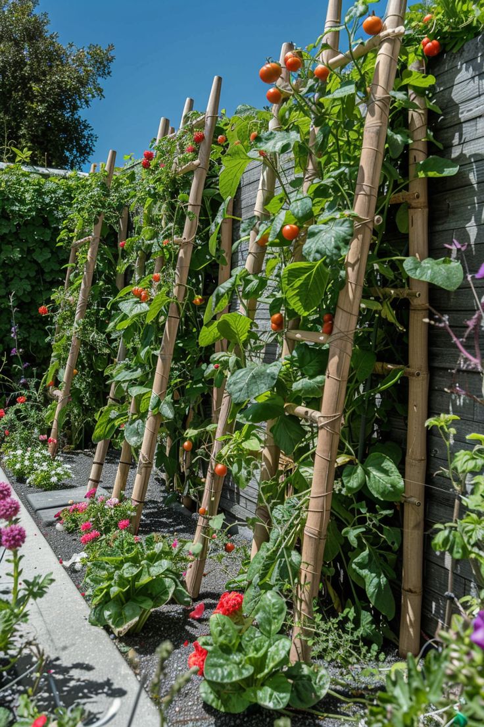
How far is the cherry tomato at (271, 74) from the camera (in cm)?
158.0
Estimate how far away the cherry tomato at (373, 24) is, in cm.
147.1
